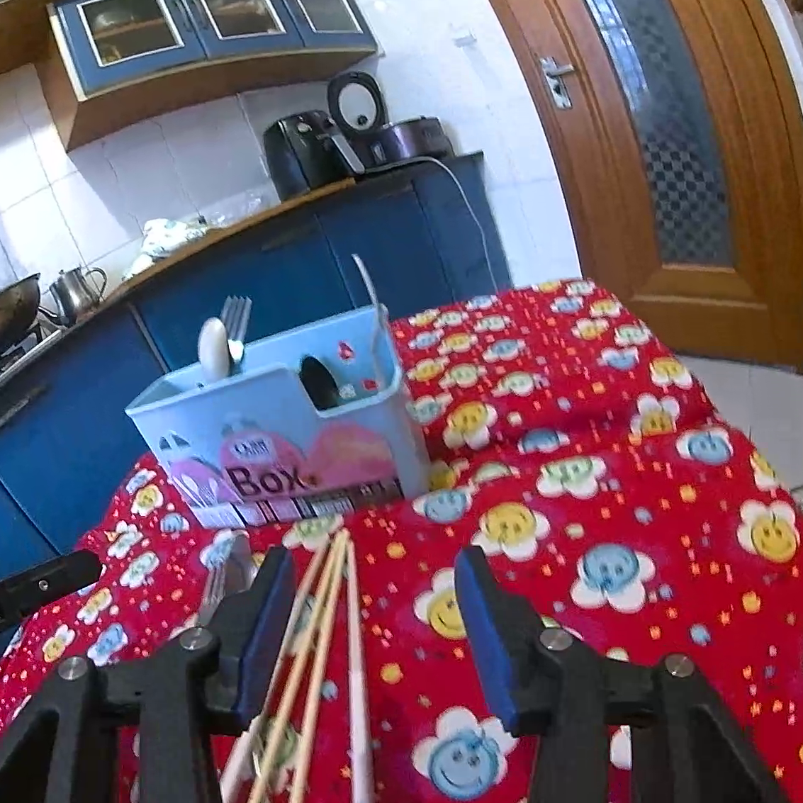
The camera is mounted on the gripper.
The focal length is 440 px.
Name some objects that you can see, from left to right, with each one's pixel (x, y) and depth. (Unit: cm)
- silver metal kettle: [74, 295]; 88.1 cm
- metal fork: [235, 314]; 30.0 cm
- light blue plastic box: [250, 446]; 26.3 cm
- blue cabinet: [291, 275]; 88.7 cm
- black air fryer: [302, 156]; 103.2 cm
- blue cabinet: [386, 226]; 104.7 cm
- blue cabinet: [472, 254]; 132.0 cm

